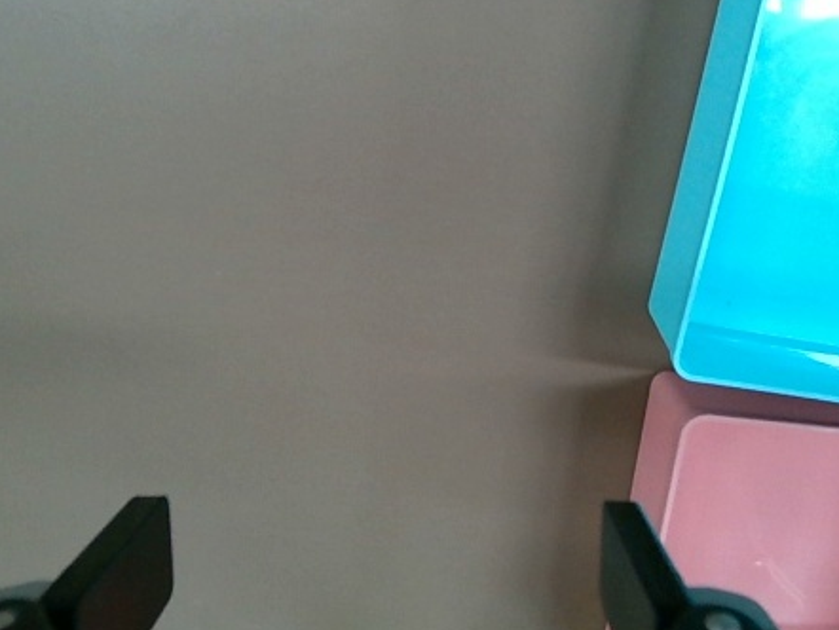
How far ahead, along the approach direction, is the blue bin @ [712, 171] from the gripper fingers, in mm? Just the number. 289
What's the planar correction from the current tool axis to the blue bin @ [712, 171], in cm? 17.8 right, then 7.4 up
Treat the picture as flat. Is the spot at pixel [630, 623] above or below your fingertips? below
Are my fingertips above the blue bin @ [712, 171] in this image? no
